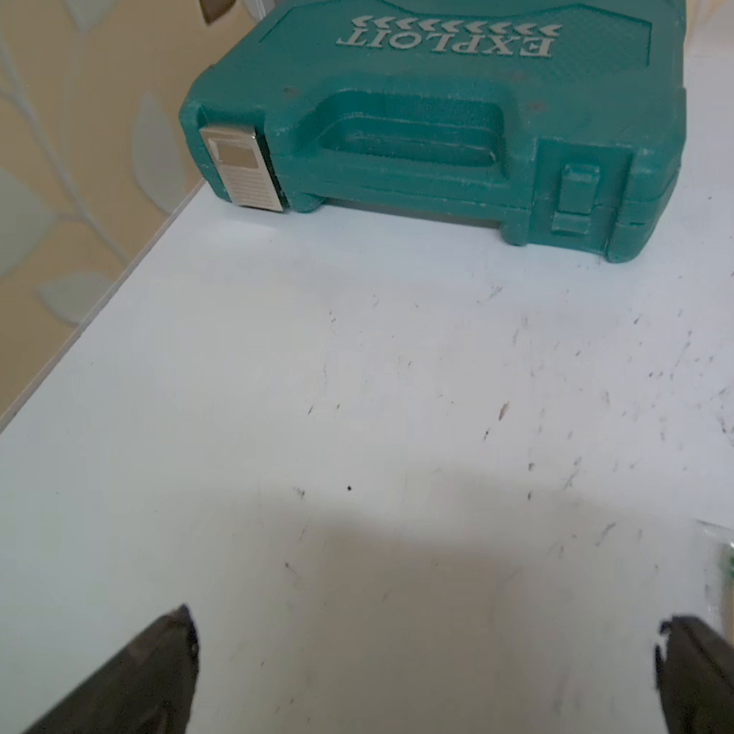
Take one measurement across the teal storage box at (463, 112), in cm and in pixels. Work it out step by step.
Actual size ~ 24.4 cm
Opposite edges: (183, 107), (684, 117)
Apparent size = sqrt((684 - 183)**2 + (117 - 107)**2) = 501 px
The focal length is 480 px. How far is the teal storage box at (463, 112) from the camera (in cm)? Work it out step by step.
Distance = focal length * actual size / apparent size = 480 * 24.4 / 501 = 23.4 cm
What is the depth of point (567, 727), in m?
0.136
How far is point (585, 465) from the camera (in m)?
0.180
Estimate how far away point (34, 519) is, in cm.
19.3
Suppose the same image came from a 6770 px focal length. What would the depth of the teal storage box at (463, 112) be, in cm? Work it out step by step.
Distance = focal length * actual size / apparent size = 6770 * 24.4 / 501 = 329.7 cm
